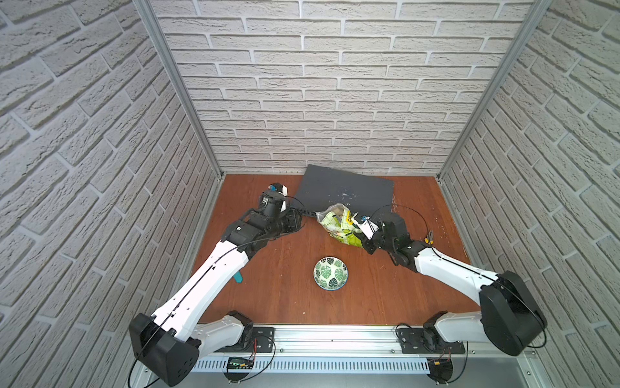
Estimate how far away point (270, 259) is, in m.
0.937
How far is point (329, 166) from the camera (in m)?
1.229
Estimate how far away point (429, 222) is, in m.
1.051
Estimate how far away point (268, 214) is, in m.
0.557
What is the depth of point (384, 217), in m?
0.704
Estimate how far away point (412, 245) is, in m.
0.654
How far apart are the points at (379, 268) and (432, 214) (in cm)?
38.1
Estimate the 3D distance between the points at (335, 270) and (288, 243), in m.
0.225
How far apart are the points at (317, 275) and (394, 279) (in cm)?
29.4
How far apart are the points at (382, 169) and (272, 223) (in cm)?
83.1
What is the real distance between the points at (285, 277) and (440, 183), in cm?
95.5
